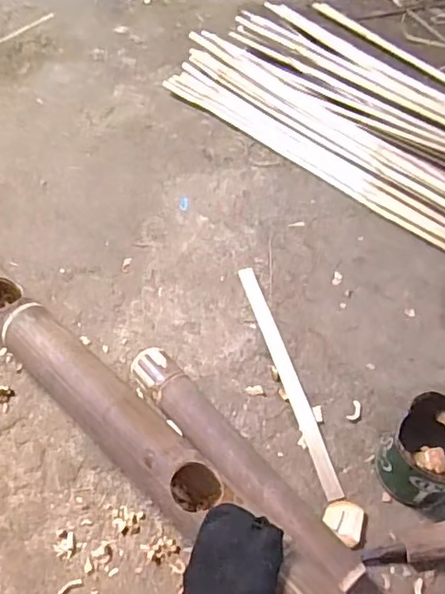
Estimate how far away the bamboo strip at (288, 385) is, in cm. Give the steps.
Opposite edges: (245, 268), (337, 499)
True span: about 36.1 cm
Span in the image = sqrt((337 - 245)^2 + (499 - 268)^2) = 249 px
Focal length: about 560 px
Depth = focal length * true span / span in the image = 560 * 36.1 / 249 = 81.2 cm
